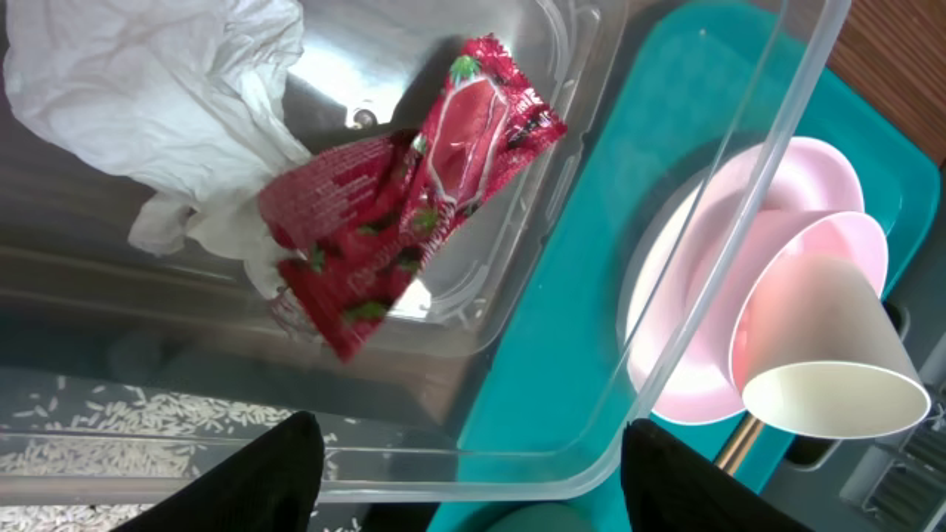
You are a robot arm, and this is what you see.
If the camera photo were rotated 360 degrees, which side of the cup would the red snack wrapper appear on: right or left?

left

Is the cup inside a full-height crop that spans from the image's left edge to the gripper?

no

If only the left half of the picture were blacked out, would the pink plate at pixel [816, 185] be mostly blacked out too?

no

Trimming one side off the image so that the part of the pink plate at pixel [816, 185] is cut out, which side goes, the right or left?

right

